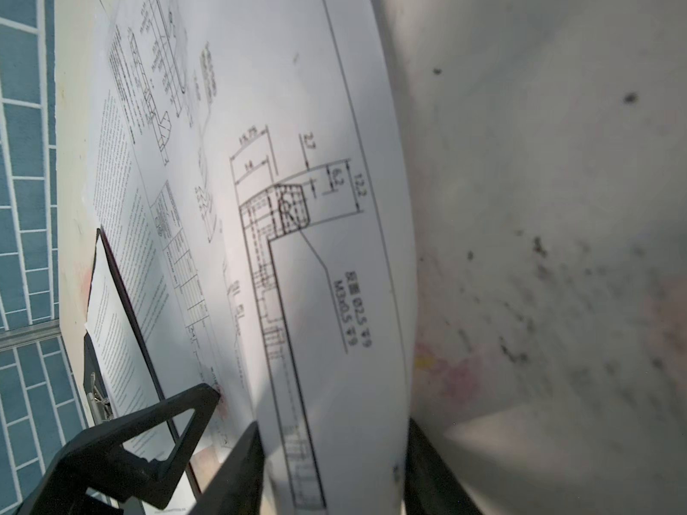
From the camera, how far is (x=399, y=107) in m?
0.080

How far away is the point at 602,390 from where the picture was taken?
2.48 inches

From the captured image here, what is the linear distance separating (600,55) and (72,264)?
2.037ft

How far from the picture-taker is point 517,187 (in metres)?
0.068

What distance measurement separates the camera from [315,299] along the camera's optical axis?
7.6 cm

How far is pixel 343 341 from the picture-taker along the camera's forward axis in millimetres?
75

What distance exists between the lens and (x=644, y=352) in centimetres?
5.9

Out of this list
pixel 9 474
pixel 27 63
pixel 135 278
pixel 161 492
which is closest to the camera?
pixel 161 492

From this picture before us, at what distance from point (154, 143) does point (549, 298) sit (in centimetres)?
21.2

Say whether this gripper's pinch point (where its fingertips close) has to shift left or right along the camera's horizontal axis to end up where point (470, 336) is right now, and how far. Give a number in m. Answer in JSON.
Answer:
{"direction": "right", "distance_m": 0.040}

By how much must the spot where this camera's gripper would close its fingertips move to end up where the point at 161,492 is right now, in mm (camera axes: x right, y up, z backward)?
(-96, -69, -59)

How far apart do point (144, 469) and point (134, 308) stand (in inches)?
6.23

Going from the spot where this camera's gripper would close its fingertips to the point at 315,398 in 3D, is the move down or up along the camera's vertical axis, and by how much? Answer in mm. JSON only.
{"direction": "up", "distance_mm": 19}

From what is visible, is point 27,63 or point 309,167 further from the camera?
point 27,63

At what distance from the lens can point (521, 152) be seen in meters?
0.067

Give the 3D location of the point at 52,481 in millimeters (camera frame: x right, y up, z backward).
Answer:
(-130, -93, -118)

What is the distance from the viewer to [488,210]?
7.2 centimetres

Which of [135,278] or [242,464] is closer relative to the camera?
[242,464]

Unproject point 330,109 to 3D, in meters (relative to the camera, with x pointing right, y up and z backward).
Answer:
(-0.004, 0.036, -0.076)

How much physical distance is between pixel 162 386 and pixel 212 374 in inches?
4.35

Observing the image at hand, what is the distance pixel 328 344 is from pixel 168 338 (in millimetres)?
197

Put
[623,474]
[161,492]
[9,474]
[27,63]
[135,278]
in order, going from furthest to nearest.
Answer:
[9,474] > [27,63] > [135,278] > [161,492] > [623,474]

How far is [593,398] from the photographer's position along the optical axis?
0.064m

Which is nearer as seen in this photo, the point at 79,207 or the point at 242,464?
the point at 242,464

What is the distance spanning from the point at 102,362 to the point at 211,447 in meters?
0.310

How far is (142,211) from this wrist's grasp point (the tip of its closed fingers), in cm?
20.7

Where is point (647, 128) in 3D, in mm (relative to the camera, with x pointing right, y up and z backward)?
(54, 21, -55)
